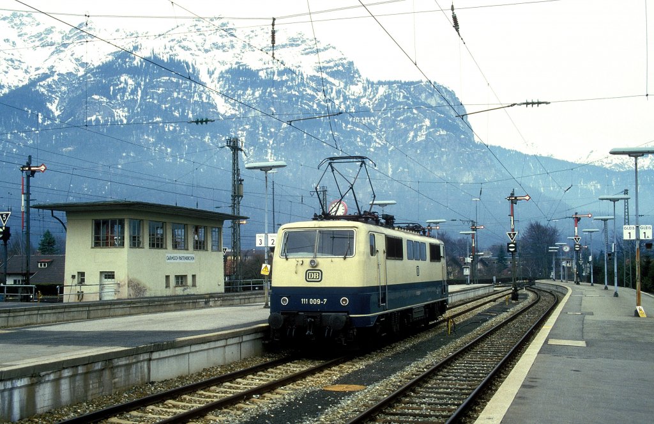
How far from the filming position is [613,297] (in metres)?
42.0

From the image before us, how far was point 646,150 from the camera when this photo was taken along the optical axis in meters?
25.3

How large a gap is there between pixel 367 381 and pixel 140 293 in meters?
24.3

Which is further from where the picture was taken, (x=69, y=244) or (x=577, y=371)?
(x=69, y=244)

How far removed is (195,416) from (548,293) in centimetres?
4874

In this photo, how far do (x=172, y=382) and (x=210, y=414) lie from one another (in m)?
2.71

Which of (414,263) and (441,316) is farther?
(441,316)

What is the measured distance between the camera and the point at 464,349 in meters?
17.0

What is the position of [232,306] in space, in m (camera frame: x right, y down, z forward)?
(-4.44, 4.39, 31.45)

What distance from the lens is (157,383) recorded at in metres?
12.2

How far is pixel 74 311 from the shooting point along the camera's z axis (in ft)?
79.2

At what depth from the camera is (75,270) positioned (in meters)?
35.6

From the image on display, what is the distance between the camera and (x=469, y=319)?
93.3 feet

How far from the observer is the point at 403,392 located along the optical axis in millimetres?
11352

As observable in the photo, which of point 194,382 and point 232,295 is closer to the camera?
point 194,382

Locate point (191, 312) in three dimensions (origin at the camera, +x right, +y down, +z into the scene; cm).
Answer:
(-511, 380, 2544)

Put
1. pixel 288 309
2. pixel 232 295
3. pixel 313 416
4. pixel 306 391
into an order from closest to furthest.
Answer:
1. pixel 313 416
2. pixel 306 391
3. pixel 288 309
4. pixel 232 295

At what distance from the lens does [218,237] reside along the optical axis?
42.1 metres

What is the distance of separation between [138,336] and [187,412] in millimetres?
6075

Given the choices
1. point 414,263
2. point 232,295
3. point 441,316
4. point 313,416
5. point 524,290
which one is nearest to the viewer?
point 313,416

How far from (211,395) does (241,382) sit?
130 cm

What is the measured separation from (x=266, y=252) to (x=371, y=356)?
495 inches

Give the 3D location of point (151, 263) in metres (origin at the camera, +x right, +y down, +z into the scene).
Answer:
(-9.35, 2.76, 35.84)
